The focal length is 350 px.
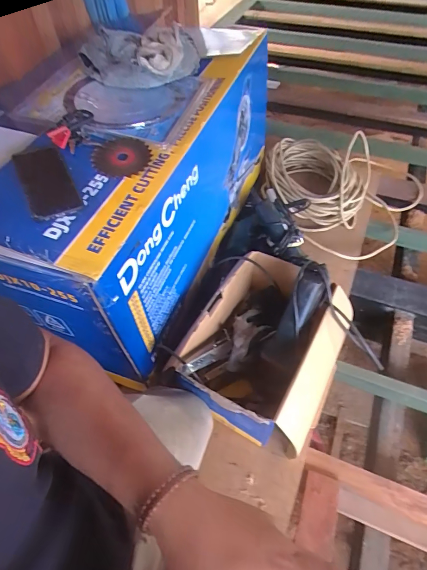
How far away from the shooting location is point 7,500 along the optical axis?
0.702 feet

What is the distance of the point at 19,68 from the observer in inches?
34.55

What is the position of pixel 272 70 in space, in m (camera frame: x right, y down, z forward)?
(0.330, -1.207, 2.000)

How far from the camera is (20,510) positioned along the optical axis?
0.224 metres

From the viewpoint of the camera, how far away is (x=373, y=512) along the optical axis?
68.2 cm

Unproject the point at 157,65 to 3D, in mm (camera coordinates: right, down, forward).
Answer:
(-116, -458, 739)

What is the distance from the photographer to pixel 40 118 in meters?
0.674

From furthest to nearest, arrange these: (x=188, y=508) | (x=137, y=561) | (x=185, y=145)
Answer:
(x=185, y=145) > (x=137, y=561) > (x=188, y=508)

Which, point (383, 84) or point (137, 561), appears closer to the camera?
point (137, 561)

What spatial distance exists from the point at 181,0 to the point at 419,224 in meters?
1.334

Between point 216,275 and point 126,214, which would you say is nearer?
point 126,214

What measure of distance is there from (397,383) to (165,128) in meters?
0.765

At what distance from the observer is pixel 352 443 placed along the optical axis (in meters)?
1.572

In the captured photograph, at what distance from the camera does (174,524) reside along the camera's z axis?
10.02 inches

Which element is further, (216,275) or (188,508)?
(216,275)

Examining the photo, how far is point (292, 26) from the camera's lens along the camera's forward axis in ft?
6.680

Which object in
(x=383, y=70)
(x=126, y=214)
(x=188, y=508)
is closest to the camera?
(x=188, y=508)

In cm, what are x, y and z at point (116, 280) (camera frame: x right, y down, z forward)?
(-14.3, -0.7, 52.4)

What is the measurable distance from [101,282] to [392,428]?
76.6cm

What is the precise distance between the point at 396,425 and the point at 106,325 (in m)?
0.724

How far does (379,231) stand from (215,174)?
553 mm

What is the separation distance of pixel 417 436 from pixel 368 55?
6.043 ft

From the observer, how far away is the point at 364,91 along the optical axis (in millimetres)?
1801
